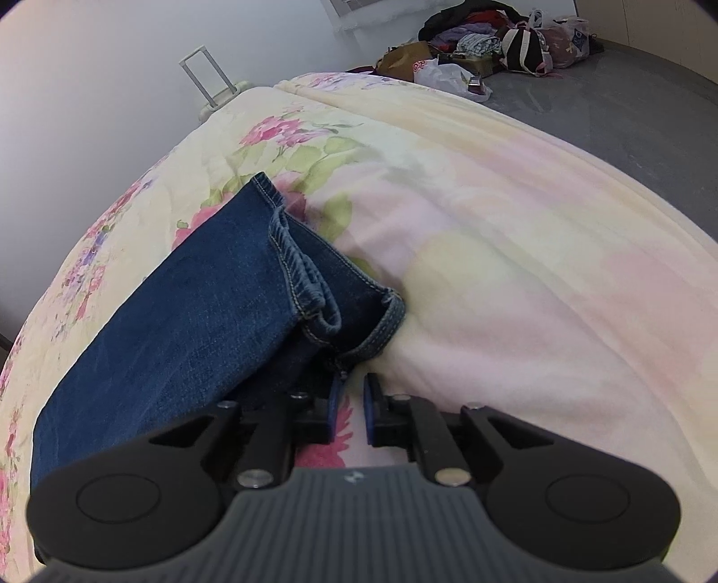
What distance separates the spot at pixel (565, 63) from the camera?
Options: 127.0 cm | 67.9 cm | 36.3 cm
127.0 cm
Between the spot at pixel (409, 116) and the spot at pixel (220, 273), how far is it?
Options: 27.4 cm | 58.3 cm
27.4 cm
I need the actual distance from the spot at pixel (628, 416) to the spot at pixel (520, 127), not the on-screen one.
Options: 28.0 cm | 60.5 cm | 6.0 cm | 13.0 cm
28.0 cm
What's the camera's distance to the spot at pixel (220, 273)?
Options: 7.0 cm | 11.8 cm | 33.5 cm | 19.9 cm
19.9 cm
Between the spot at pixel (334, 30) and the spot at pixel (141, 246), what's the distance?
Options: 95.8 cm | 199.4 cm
199.4 cm
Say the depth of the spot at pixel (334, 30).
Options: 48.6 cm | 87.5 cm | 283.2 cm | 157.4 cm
157.4 cm
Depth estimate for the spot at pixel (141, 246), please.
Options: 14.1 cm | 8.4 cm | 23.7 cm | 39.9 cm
39.9 cm
